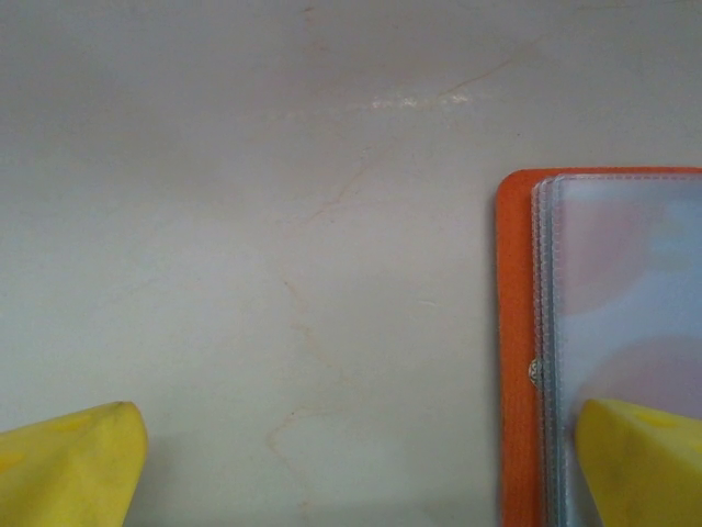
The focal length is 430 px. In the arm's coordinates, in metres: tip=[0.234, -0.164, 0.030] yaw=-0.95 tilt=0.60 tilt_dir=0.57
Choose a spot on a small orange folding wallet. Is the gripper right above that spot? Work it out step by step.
Small orange folding wallet: at (600, 244)
Where the gripper would land: (356, 411)
Gap right in the picture ≈ 0.062 m
Gap up in the picture ≈ 0.040 m
Picture right, in the arm's axes = (cos(yaw), sin(yaw)) = (cos(-0.95), sin(-0.95)) = (0.582, -0.813)
Picture up, in the arm's axes = (-sin(yaw), cos(yaw)) = (0.813, 0.582)
Move = gap right × picture right + gap up × picture up = 0.062 × (0.582, -0.813) + 0.040 × (0.813, 0.582) = (0.069, -0.027) m
Goal = tip + move = (0.234, -0.164) + (0.069, -0.027) = (0.303, -0.191) m
Distance to move = √(0.069² + (-0.027)²) = 0.074 m
Lined up (within 0.02 m)? 0.074 ≥ 0.02, so no
